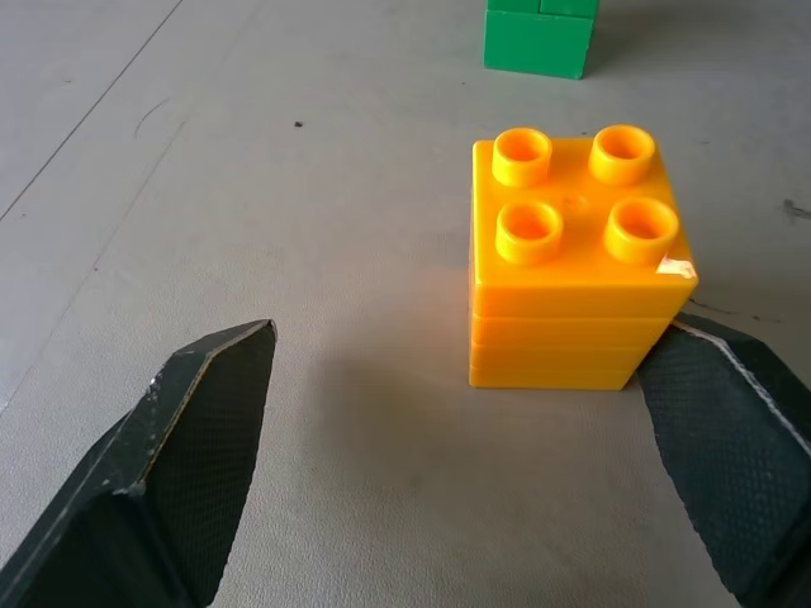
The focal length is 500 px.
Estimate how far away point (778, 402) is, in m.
0.062
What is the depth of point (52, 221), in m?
0.133
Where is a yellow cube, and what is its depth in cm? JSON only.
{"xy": [578, 266], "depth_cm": 7.3}
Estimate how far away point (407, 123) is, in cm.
14.3
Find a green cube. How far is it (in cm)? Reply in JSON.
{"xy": [539, 32], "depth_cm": 14.2}
